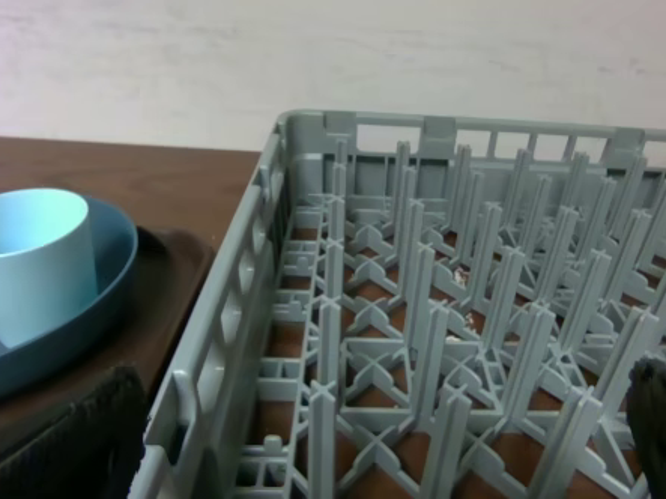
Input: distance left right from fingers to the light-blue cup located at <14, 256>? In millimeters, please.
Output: 193mm to the left
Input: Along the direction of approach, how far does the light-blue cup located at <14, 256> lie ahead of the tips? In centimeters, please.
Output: 15.4cm
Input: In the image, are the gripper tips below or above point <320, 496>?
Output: above
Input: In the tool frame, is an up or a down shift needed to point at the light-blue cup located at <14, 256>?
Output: down
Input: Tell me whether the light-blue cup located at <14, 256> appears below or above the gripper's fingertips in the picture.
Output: above
